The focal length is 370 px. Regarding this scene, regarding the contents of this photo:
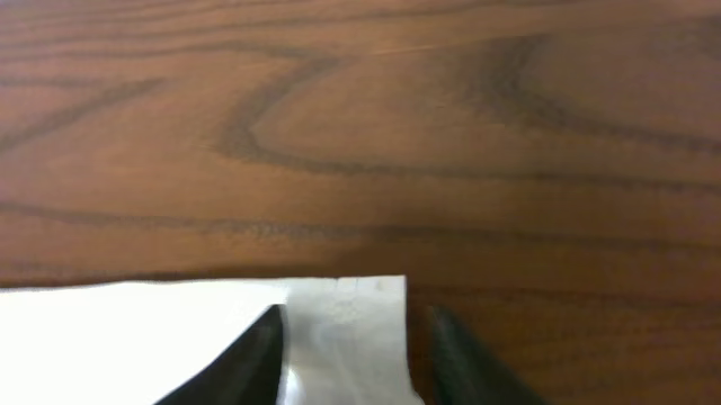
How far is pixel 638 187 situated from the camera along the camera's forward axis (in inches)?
4.24

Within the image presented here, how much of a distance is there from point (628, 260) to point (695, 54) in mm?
74

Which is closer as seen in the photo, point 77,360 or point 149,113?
point 77,360

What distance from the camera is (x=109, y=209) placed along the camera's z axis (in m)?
0.137

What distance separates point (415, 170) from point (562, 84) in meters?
0.058

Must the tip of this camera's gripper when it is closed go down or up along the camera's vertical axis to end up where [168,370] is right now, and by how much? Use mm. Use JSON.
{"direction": "down", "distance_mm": 19}

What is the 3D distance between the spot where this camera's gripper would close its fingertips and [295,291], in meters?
0.027

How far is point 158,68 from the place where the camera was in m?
0.156

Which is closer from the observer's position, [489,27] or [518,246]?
[518,246]

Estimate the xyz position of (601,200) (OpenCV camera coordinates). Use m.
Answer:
(0.073, 0.000, 0.108)

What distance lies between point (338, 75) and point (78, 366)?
0.134 meters

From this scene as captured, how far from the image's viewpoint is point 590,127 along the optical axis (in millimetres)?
116

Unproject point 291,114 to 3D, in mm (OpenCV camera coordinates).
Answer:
(-25, -32, 137)

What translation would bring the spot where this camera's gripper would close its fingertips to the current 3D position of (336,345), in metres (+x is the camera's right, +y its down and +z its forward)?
(-0.006, 0.007, 0.011)

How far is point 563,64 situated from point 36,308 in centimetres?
20.3

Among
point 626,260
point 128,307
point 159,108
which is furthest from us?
point 159,108

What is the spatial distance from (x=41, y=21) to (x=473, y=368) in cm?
24.1

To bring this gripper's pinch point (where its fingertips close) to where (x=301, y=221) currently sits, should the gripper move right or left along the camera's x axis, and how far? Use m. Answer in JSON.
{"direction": "left", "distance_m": 0.019}

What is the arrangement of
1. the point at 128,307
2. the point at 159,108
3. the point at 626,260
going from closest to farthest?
the point at 626,260 → the point at 128,307 → the point at 159,108

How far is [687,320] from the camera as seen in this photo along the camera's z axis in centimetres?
9.5

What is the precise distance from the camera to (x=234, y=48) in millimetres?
152

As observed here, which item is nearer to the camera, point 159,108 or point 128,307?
point 128,307

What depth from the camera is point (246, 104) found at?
14.2 centimetres

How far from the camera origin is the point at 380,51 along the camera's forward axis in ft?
0.455

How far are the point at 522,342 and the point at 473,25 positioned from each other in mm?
110

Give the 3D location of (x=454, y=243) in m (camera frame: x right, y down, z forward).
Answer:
(0.030, 0.013, 0.112)

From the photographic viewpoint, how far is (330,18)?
148 millimetres
